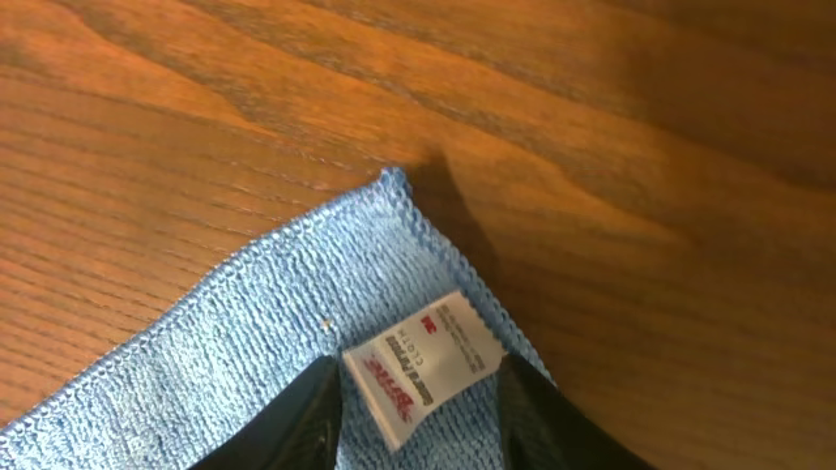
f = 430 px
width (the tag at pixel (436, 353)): 1.8 cm
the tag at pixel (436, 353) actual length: 2.8 cm
